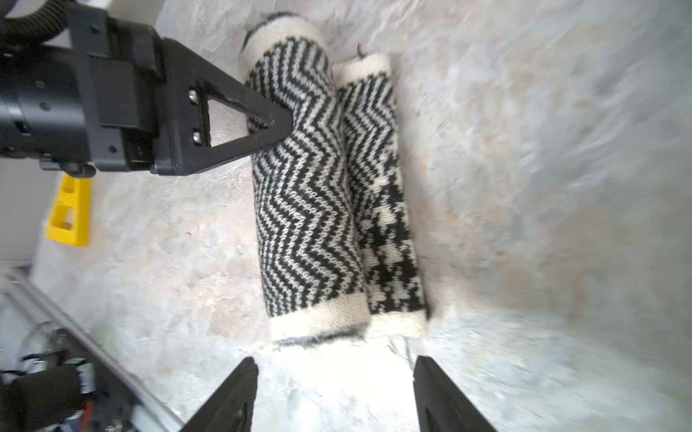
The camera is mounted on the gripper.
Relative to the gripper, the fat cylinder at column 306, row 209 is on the left.
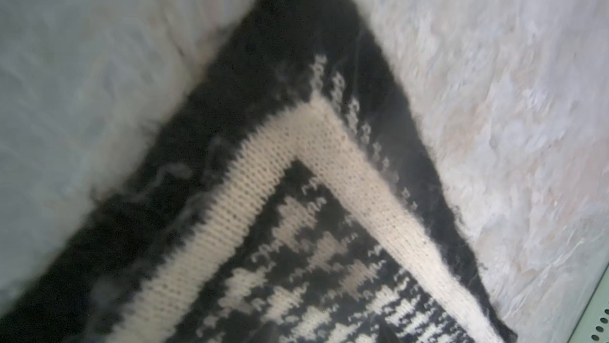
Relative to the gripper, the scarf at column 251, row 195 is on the left.
